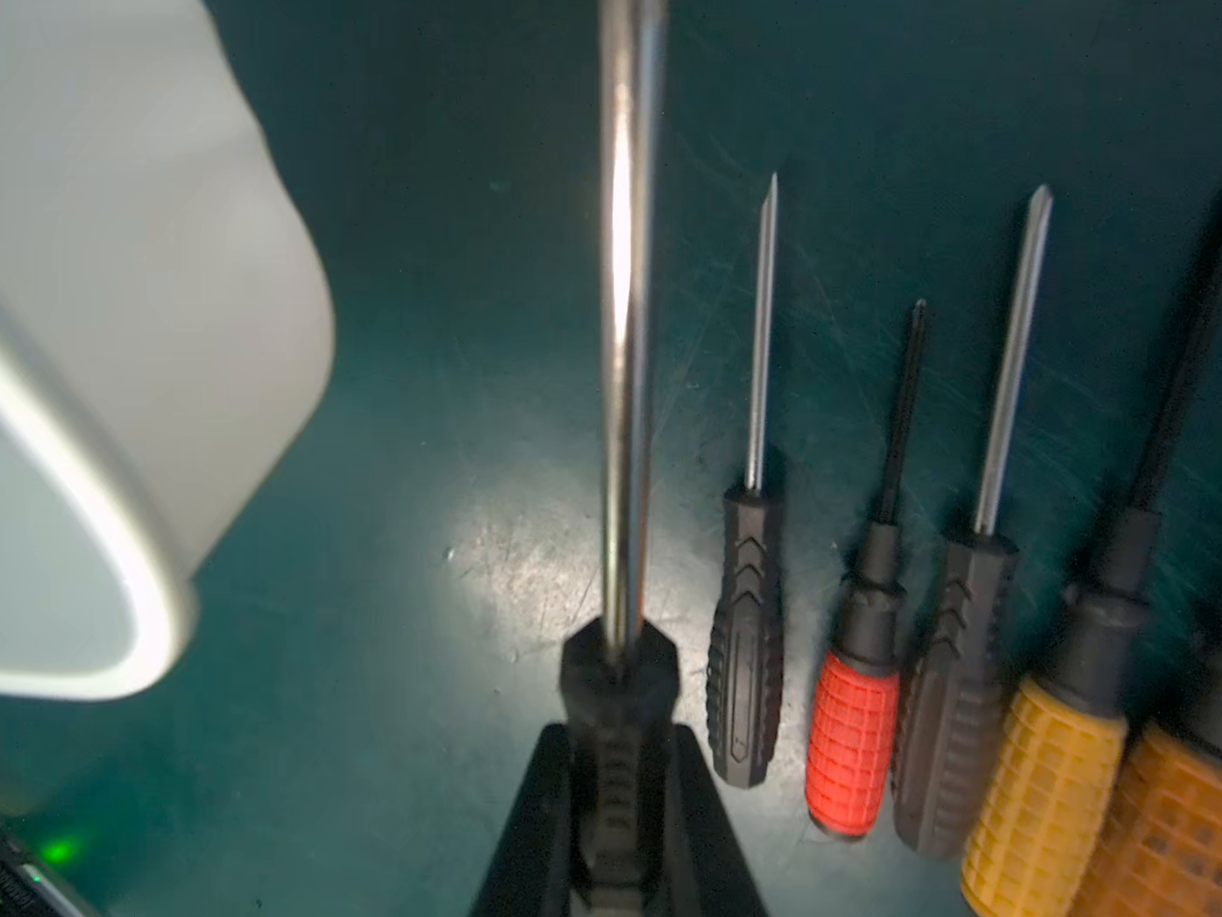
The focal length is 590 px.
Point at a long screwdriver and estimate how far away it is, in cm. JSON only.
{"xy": [855, 711], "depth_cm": 14.1}
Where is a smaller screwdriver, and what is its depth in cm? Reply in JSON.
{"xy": [744, 652], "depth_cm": 14.8}
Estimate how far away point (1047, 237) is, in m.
0.129
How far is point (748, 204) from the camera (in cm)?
14.7
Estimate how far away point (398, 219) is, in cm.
17.8
